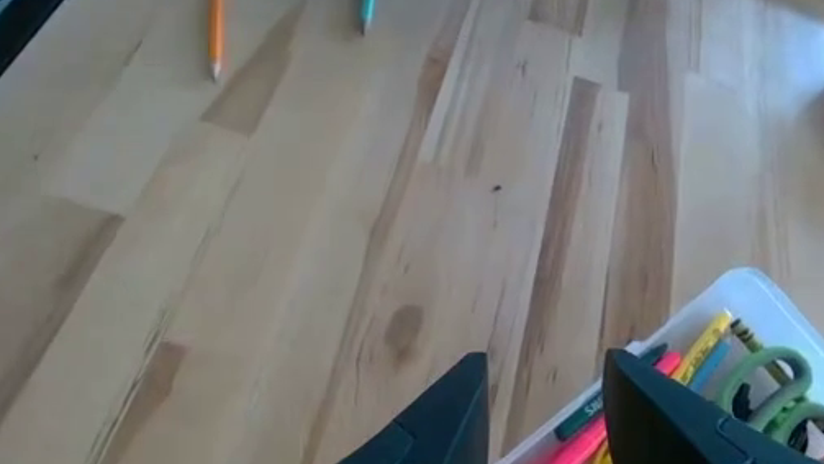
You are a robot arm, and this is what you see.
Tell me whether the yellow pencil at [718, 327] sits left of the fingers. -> no
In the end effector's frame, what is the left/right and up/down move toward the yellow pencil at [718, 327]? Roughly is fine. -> right 123 mm and down 80 mm
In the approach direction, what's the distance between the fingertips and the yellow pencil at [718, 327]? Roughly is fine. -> approximately 190 mm
